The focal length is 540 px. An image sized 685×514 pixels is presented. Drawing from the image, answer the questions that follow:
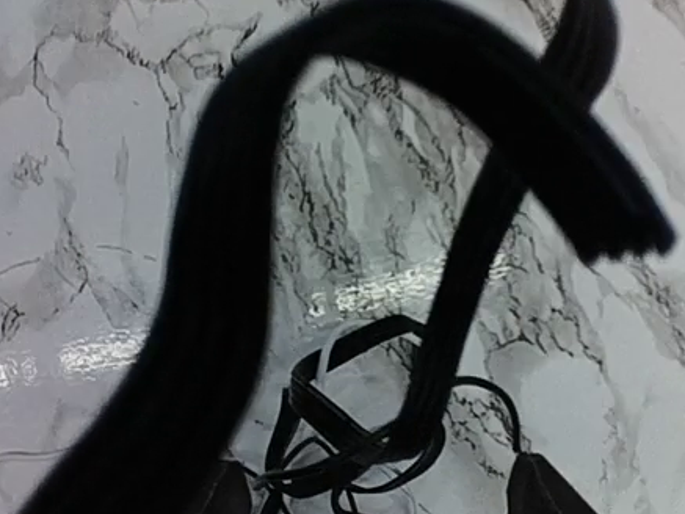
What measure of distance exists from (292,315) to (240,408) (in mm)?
40

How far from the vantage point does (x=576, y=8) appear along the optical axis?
0.229m

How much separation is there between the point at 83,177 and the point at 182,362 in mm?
82

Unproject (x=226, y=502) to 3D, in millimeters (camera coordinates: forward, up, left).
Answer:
(85, -42, 20)

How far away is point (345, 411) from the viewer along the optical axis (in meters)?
0.198

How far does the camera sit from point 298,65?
211 mm

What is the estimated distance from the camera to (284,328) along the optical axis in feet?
0.654

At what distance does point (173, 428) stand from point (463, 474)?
0.113 meters

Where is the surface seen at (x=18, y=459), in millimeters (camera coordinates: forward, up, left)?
(182, -83, 131)

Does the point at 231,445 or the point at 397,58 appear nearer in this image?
the point at 231,445

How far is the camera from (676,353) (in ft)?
0.706

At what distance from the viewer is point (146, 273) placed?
19.6 cm

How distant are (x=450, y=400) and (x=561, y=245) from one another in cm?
7.9

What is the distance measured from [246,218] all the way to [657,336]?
0.186 metres

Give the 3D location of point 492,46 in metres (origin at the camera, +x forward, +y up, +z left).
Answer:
(0.221, 0.093, -0.066)

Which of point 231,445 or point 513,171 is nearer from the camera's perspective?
point 231,445

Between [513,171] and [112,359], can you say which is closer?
[112,359]

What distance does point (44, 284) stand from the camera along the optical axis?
0.191 metres

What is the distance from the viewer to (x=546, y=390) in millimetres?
207

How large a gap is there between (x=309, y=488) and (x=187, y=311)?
0.081 m

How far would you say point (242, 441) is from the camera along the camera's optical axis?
0.633 ft
